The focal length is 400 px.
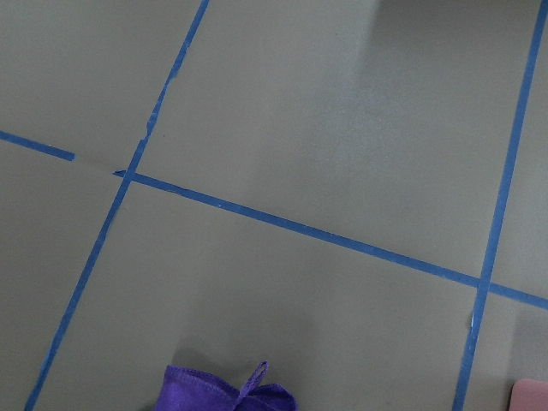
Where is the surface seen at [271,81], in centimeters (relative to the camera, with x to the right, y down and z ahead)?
(-0.5, -14.5, 47.0)

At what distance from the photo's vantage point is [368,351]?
394 millimetres

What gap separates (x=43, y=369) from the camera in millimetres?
408

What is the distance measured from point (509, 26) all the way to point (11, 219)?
62.2 cm

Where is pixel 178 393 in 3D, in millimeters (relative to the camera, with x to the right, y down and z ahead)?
(-89, 174, 364)

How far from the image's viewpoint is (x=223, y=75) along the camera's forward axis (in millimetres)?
476

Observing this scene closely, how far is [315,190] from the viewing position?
43.6cm

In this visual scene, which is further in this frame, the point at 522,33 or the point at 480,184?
the point at 522,33

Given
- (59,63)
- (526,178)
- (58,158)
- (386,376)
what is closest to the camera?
(386,376)

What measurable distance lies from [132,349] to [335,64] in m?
0.389

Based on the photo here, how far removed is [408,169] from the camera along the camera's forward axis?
0.435m

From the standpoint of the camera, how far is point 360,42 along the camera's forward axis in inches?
18.69

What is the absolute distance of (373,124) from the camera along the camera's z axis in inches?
17.70

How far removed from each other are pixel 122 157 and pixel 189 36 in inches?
6.84

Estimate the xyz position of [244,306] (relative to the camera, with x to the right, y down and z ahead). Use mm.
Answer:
(-32, 106, 412)

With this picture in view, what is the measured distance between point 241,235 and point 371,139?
181 millimetres

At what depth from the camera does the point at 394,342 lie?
39.5 centimetres

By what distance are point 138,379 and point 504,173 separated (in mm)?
442

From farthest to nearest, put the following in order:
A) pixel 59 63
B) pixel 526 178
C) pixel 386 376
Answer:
1. pixel 59 63
2. pixel 526 178
3. pixel 386 376

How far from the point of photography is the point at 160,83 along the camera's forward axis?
47.8 cm

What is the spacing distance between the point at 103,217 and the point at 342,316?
0.928ft

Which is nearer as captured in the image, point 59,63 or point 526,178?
point 526,178
